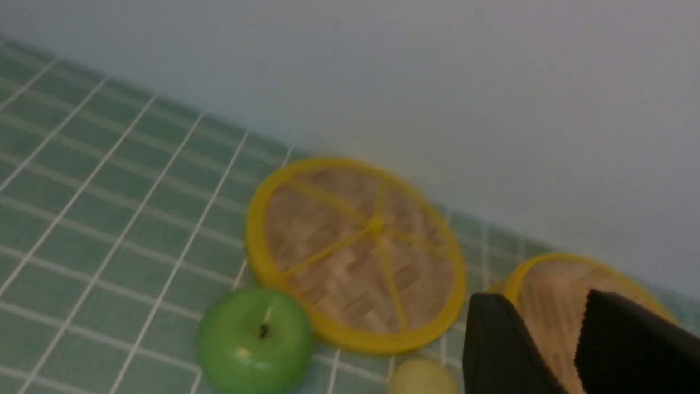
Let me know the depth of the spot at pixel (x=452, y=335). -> Roughly 18.0 inches
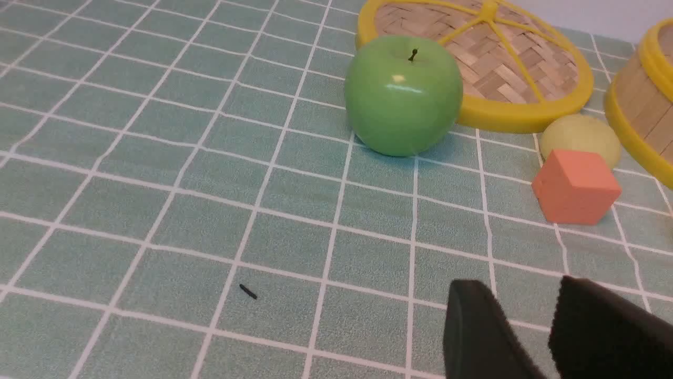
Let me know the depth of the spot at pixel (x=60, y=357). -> Roughly 8.0 inches
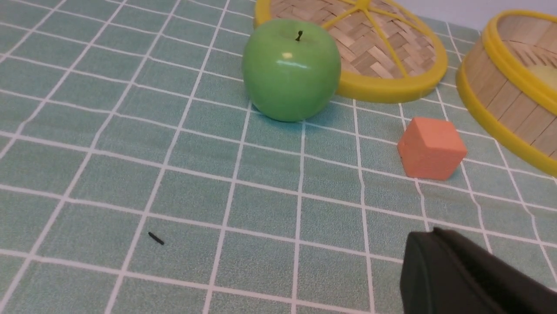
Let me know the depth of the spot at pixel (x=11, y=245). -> Roughly 8.2 inches
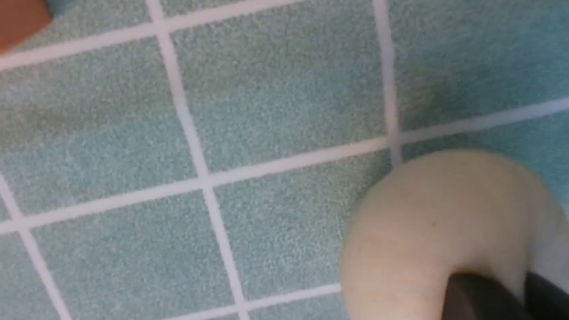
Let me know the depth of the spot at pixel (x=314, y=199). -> Roughly 6.1 inches
